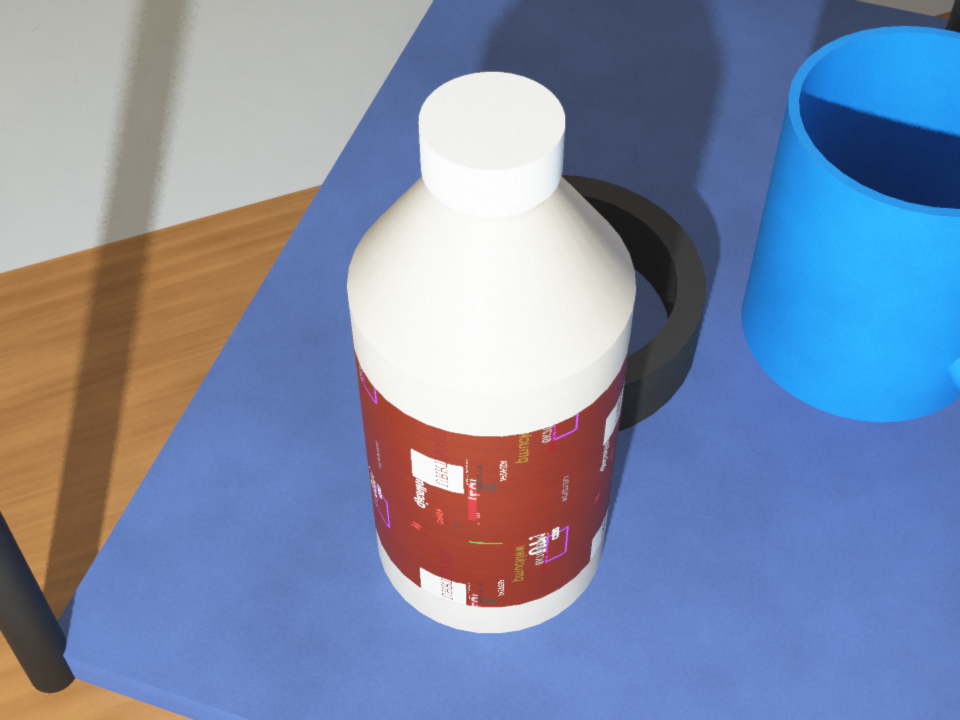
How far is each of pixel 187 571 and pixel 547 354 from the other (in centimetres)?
15.4

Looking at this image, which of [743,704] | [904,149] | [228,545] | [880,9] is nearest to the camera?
[743,704]

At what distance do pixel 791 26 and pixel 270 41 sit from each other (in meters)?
0.21

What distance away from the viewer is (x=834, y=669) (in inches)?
14.89

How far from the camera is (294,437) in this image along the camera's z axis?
1.403 ft

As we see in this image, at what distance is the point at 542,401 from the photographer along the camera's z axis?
304 mm

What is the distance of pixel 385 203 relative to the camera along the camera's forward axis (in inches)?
19.34

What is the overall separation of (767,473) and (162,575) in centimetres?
18.3

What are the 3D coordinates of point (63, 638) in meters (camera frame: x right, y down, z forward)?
(-0.115, 0.077, 0.381)

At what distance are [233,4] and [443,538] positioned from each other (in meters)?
0.32

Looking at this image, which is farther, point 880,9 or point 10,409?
point 880,9

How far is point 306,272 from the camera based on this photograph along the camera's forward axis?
471 millimetres

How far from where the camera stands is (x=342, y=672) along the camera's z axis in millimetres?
378

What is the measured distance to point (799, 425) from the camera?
43.0 centimetres

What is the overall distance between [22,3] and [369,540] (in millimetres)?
320

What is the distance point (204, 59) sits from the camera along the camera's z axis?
1.851 ft

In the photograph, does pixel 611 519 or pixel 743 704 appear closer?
pixel 743 704

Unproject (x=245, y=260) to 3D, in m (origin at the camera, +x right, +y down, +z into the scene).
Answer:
(-0.084, -0.036, 0.494)

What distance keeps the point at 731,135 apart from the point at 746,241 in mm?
54

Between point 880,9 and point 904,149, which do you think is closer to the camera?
point 904,149

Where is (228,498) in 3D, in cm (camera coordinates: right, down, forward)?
(-7.6, 4.2, 41.4)

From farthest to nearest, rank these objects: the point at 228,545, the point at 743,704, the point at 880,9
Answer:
the point at 880,9, the point at 228,545, the point at 743,704

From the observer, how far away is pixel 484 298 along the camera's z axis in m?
0.29
